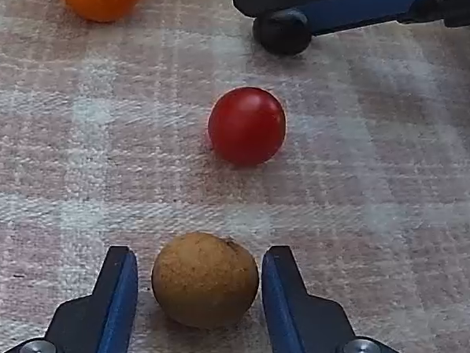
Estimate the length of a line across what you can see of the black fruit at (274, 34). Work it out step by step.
Real size ≈ 2.4 cm
Endpoints: (253, 34), (312, 34)
Size in pixels = 312 - 253 = 59 px
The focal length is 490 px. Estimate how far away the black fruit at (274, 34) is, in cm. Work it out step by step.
Depth = focal length * real size / size in pixels = 490 * 2.4 / 59 = 19.9 cm
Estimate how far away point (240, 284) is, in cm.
11.2
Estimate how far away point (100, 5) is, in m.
0.17
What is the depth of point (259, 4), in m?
0.17
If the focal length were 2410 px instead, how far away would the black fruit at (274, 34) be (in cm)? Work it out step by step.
Depth = focal length * real size / size in pixels = 2410 * 2.4 / 59 = 98.0 cm
